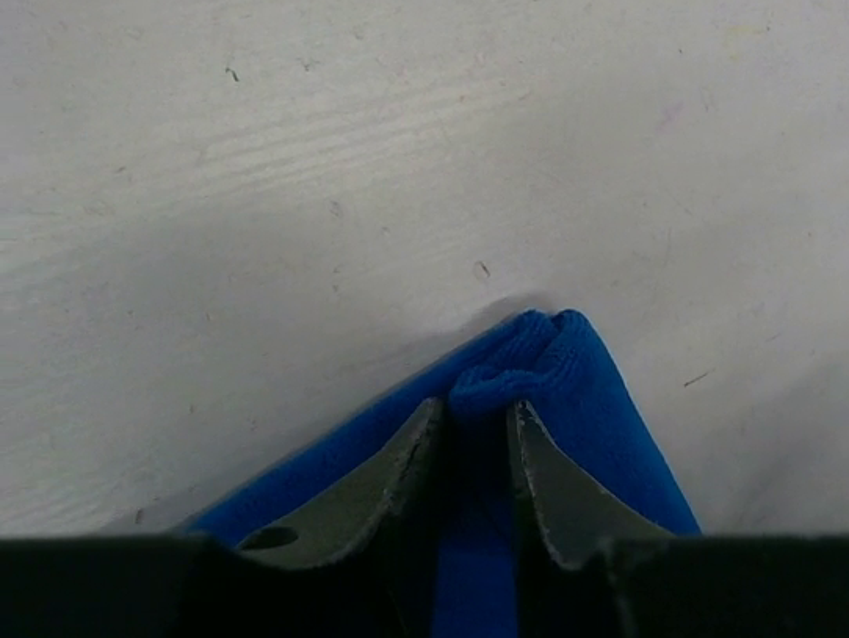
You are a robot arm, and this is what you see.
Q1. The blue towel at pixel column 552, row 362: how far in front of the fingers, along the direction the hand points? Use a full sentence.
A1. The along-axis distance from the fingertips to the blue towel at pixel column 552, row 362 works out to 0.7 in.

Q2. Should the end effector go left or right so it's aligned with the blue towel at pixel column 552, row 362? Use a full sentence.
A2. With respect to the fingers, the blue towel at pixel column 552, row 362 is located on the right.

